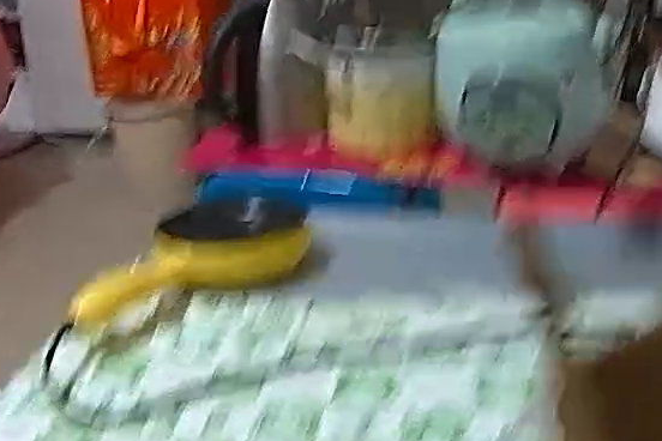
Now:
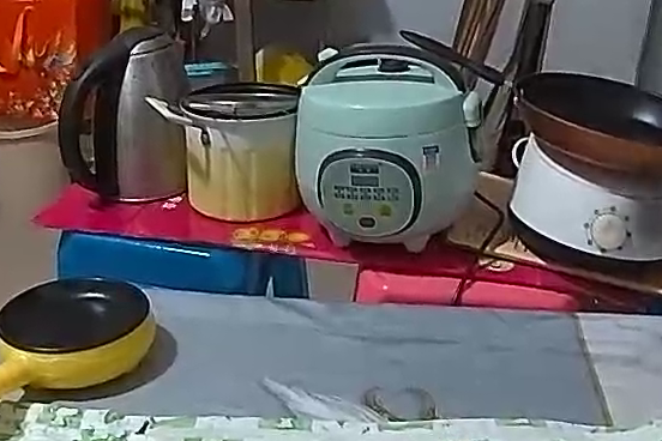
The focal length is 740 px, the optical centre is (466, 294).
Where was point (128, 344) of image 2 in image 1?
[289, 241]
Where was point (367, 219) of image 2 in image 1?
[510, 139]
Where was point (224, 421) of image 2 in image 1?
[388, 301]
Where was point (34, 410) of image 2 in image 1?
[194, 305]
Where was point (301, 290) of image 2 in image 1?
[444, 217]
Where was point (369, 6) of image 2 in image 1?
out of view
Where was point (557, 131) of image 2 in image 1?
out of view
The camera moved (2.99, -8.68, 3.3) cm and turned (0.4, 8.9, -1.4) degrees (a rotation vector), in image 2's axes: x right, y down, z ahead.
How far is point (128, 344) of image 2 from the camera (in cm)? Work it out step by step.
Match in image 1: (289, 241)
Lens distortion: too large to triangulate
Depth: about 58.5 cm
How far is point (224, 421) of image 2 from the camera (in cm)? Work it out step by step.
Match in image 1: (388, 301)
Lens distortion: too large to triangulate
Depth: about 55.1 cm
